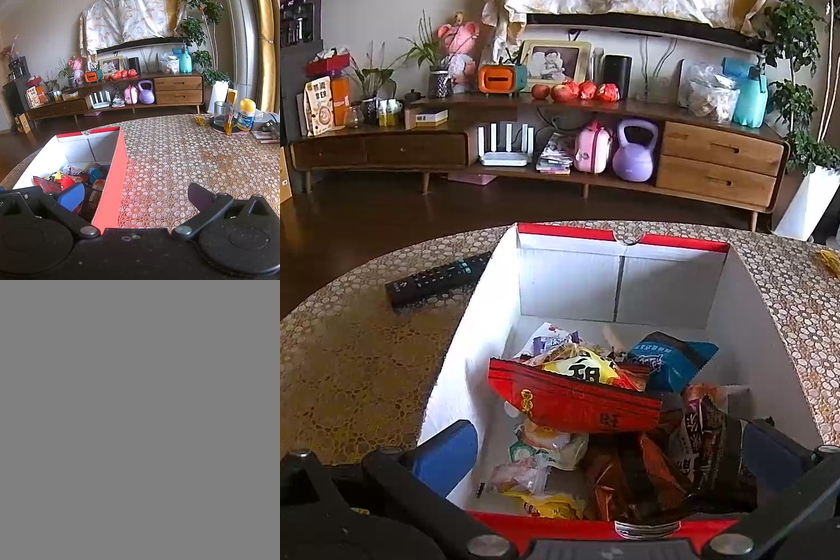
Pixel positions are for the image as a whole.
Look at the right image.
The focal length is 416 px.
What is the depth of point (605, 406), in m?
0.233
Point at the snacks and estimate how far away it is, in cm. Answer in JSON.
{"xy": [610, 410], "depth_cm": 23.3}
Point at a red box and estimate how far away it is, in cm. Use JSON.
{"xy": [624, 244], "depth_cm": 37.3}
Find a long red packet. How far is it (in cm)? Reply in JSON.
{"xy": [576, 399], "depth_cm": 23.7}
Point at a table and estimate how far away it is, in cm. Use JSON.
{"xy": [311, 354], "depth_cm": 34.5}
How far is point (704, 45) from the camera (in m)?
1.499
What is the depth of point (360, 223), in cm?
152.5
